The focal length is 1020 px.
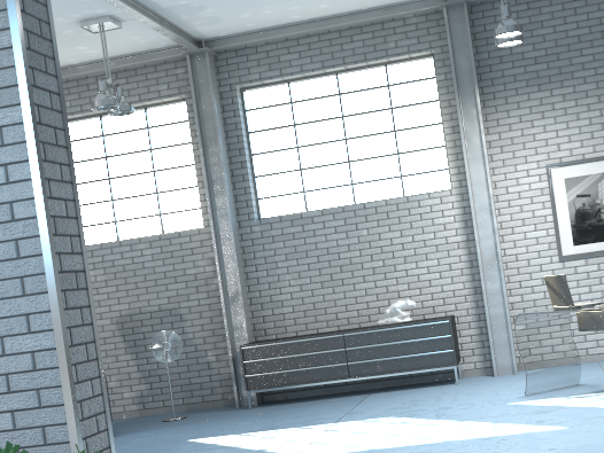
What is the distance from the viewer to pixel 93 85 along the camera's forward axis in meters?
11.8

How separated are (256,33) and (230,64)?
1.65ft

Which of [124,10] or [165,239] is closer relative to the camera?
[124,10]

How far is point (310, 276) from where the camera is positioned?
11142 millimetres

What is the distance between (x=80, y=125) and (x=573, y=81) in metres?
5.57

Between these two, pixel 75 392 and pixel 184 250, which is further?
pixel 184 250

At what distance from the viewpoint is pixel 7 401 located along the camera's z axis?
12.9 ft

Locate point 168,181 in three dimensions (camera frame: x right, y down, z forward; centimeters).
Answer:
(-152, -50, 1175)

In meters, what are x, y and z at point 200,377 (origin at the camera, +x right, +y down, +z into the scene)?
(-1.14, 1.70, 11.40)

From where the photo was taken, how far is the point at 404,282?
10.9 m

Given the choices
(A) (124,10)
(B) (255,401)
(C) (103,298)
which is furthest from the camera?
(C) (103,298)

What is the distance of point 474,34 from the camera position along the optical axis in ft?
35.5

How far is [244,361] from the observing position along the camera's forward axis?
10.7 metres

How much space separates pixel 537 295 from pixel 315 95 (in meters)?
3.28

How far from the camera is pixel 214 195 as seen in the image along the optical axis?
11.2 m

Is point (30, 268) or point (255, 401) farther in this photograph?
point (255, 401)

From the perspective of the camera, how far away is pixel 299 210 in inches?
449

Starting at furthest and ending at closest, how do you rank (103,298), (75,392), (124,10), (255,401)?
(103,298) > (255,401) > (124,10) > (75,392)

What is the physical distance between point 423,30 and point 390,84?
670 millimetres

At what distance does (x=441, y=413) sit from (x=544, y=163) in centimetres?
348

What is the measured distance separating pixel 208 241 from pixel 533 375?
4.28m

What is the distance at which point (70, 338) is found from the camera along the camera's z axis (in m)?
3.94

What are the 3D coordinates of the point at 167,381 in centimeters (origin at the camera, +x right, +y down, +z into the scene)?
(-152, 175, 1149)
